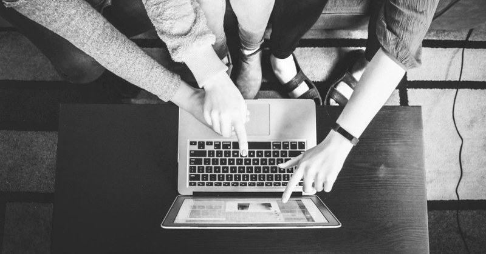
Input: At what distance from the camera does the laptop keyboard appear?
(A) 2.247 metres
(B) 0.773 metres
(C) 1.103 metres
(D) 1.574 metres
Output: (B)
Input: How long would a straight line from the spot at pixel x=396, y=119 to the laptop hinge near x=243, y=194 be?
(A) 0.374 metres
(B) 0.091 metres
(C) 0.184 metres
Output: (A)
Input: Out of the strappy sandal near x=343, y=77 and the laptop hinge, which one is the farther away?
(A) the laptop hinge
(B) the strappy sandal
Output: (B)
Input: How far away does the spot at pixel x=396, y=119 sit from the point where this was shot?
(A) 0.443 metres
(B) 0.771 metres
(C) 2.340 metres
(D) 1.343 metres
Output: (B)
